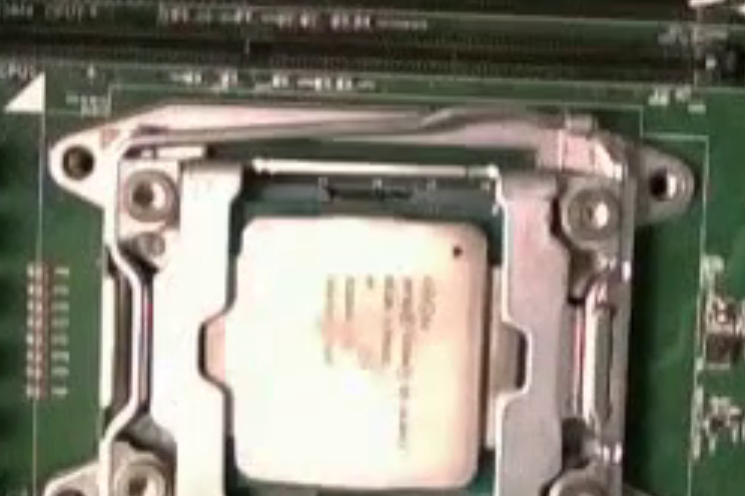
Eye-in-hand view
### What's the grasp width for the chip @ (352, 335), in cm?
4.1 centimetres

